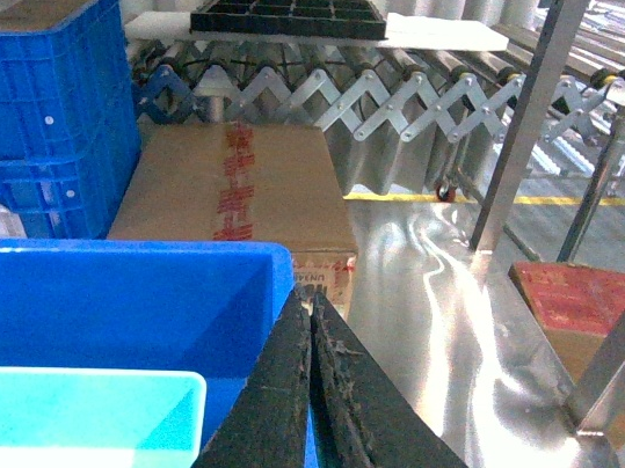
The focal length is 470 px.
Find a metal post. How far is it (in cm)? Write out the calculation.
Location: (532, 86)
Edges: (524, 83), (552, 94)
Size in pixels = sqrt((552 - 524)**2 + (94 - 83)**2) = 30 px
Actual size ~ 4.8 cm
Depth = focal length * actual size / size in pixels = 470 * 4.8 / 30 = 75.2 cm
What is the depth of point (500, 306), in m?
0.832
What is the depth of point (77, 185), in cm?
61.6
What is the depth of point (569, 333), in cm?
87.2
